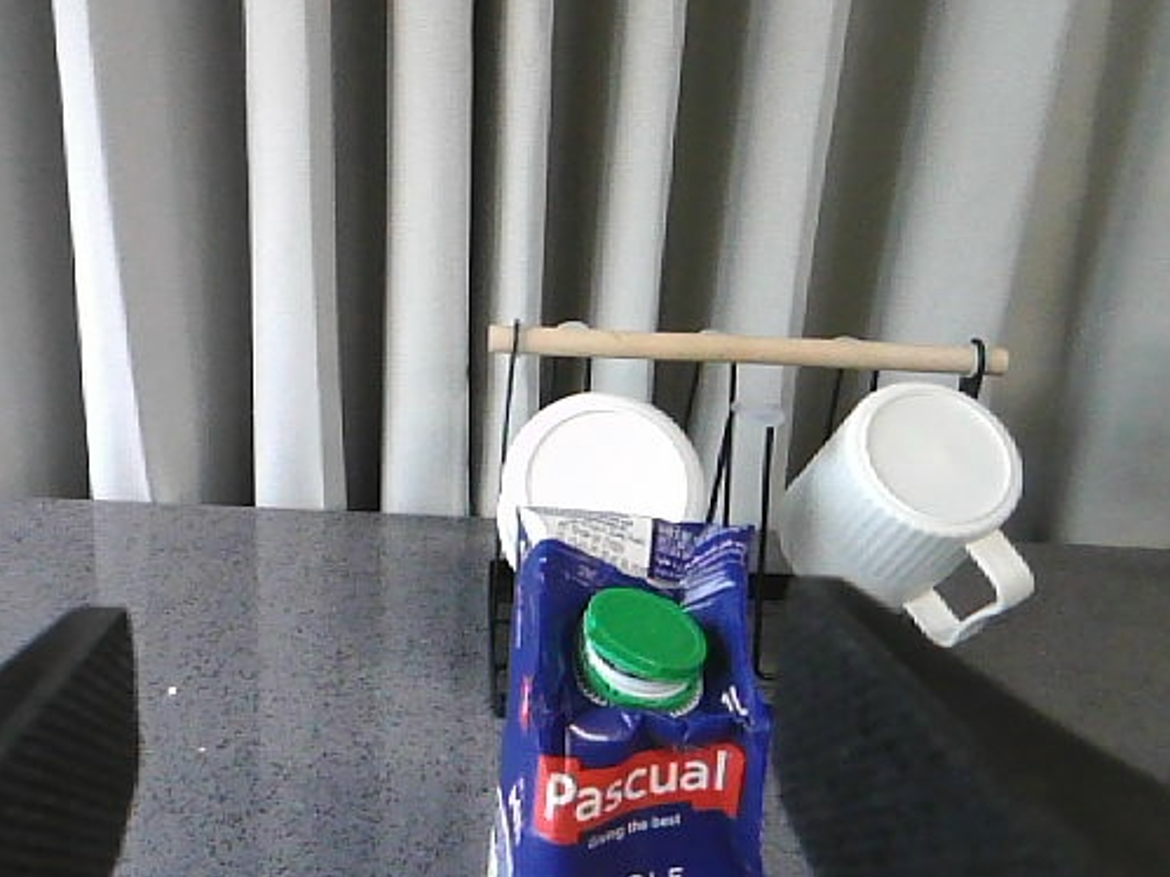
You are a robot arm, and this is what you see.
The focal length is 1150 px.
From the camera's view, which side of the cup at pixel column 908, row 495 faces away from the green cap at pixel column 641, row 648, left or right, so a sideways reach there won't hit the green cap at pixel column 641, row 648?
Answer: right
If a depth image from this camera shows near things brighter, would the green cap at pixel column 641, row 648 appear darker than the cup at pixel column 908, row 495?
Answer: no
If the cup at pixel column 908, row 495 is ranked as less distant from the camera than the green cap at pixel column 641, row 648, is that ranking wrong or correct?
Answer: wrong
Suppose an object were set at the exact midpoint of the cup at pixel column 908, row 495 and the green cap at pixel column 641, row 648. Would it show up left of the cup at pixel column 908, row 495 in the image?
Answer: yes
